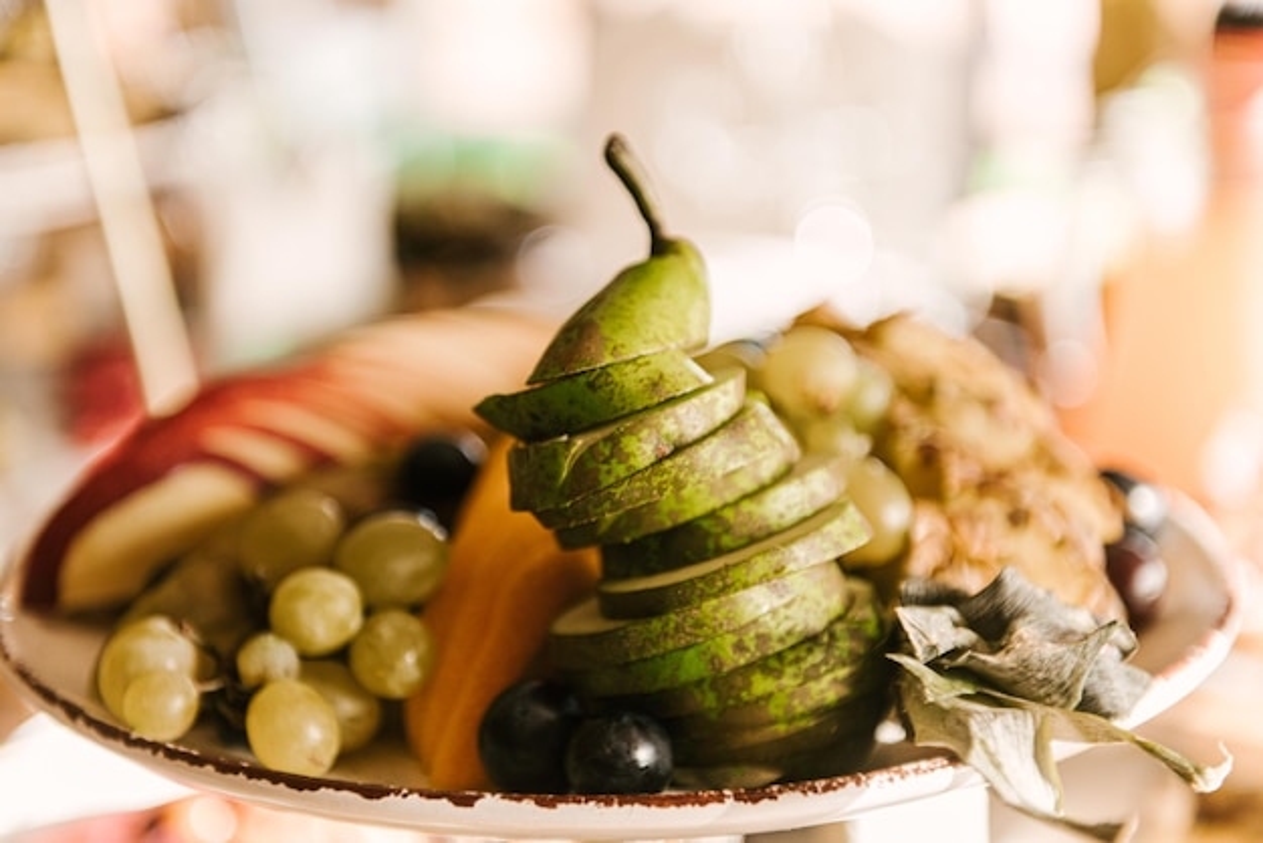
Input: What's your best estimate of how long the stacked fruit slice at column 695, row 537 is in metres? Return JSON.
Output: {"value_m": 0.138}
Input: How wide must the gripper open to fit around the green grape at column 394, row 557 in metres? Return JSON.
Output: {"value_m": 0.022}
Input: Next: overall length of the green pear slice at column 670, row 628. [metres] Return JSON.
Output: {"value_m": 0.061}
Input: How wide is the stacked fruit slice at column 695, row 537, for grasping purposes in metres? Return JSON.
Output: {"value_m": 0.071}
